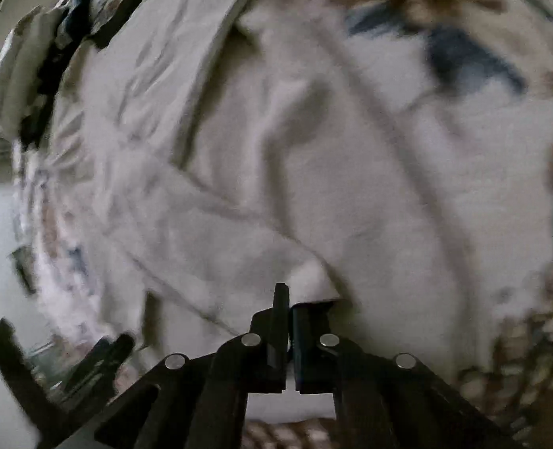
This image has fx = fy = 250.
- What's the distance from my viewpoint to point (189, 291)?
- The depth of point (189, 291) is 17.9 centimetres.
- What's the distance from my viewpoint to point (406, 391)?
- The depth of point (406, 391) is 5.1 centimetres.
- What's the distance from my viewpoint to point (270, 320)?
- The depth of point (270, 320) is 9.2 centimetres.
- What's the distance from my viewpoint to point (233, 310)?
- The depth of point (233, 310) is 16.3 centimetres.
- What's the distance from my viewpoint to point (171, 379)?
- The depth of point (171, 379) is 5.9 centimetres.
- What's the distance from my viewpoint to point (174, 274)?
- The depth of point (174, 274) is 18.5 centimetres.
